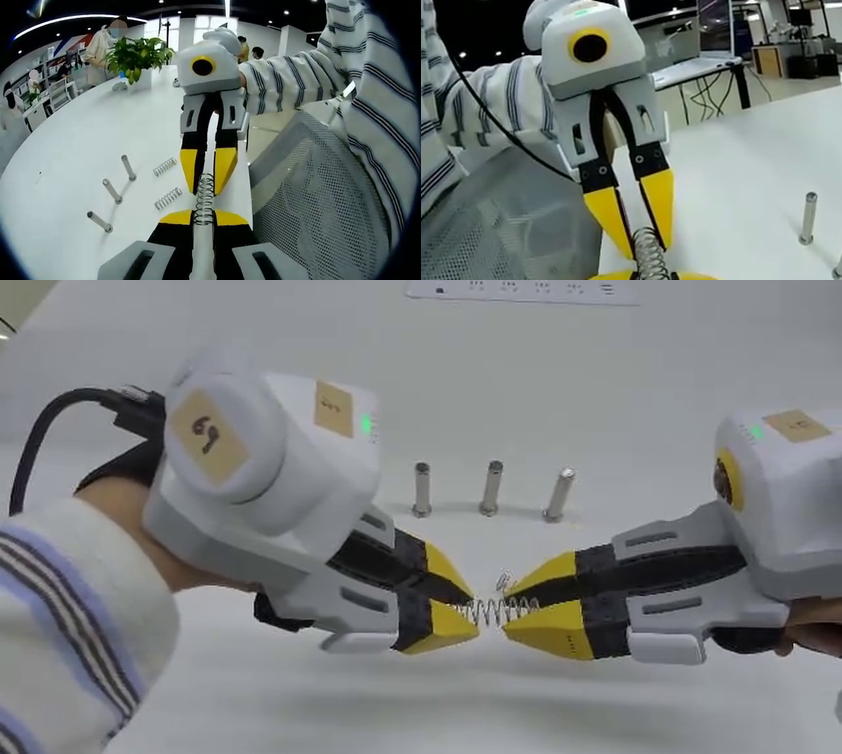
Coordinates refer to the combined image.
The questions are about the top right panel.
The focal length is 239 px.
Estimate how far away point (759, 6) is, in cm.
450.6
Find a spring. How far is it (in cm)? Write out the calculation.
Location: (651, 263)
Opposite edges: (636, 267), (665, 263)
Span in the image = sqrt((665 - 636)**2 + (267 - 263)**2) = 29 px
True span ~ 1.5 cm
Distance from the camera = focal length * true span / span in the image = 239 * 1.5 / 29 = 12.4 cm
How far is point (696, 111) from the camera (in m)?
1.015
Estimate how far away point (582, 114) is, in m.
0.170
